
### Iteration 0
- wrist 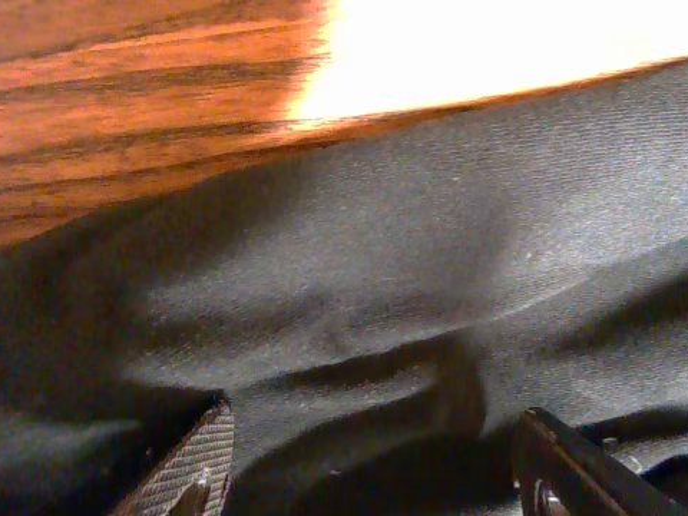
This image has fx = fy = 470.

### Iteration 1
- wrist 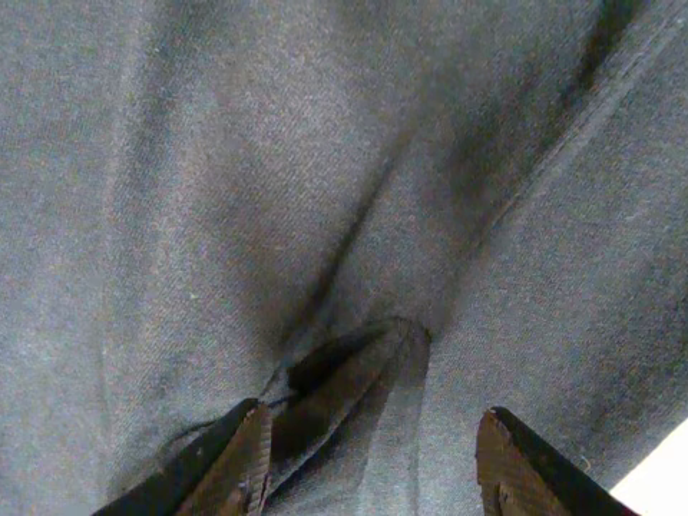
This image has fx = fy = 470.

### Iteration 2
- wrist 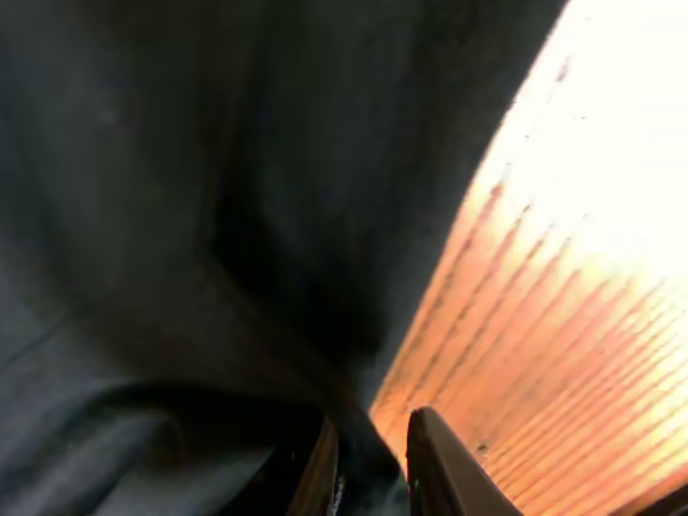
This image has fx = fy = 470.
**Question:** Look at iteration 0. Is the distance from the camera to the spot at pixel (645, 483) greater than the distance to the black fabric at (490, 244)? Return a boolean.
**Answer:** False

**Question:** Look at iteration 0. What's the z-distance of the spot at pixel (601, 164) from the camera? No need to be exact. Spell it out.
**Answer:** Ninety millimetres.

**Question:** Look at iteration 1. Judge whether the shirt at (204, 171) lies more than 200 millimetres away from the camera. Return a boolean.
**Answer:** False

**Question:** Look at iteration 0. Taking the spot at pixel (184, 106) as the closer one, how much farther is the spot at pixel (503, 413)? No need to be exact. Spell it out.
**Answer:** Thirty-five millimetres.

